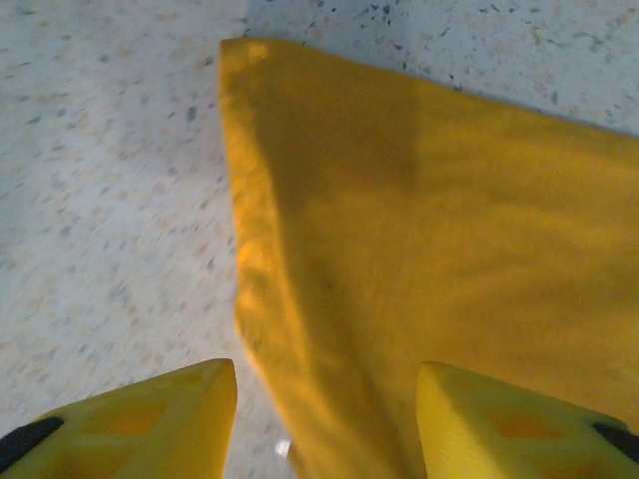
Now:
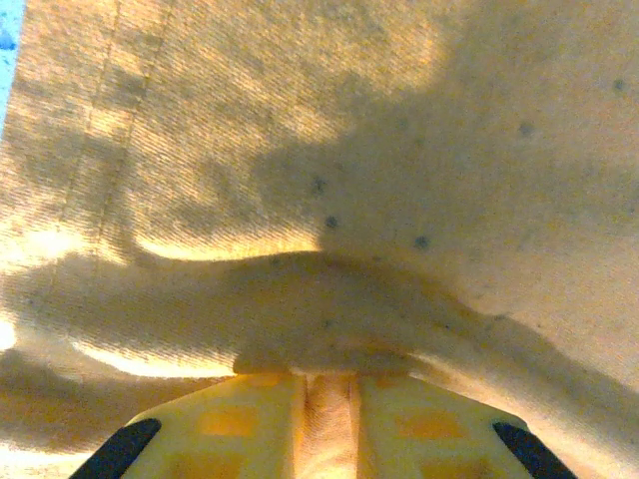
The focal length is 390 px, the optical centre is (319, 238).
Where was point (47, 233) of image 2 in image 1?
out of view
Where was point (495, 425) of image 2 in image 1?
on the gripper
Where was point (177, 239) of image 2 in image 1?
out of view
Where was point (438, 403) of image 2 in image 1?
on the gripper
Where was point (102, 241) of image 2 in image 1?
out of view
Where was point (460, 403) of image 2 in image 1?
on the gripper
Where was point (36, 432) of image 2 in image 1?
out of view
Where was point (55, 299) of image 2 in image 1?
out of view
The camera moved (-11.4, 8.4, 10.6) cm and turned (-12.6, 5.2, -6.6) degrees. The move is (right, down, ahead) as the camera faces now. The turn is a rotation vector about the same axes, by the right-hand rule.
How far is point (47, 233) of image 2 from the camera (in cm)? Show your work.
Same point in image 1: out of view, so can't triangulate
Estimated depth ~ 7.4 cm
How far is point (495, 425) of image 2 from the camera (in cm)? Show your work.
Same point in image 1: it moves with the camera, so can't triangulate
Estimated depth ~ 6.2 cm
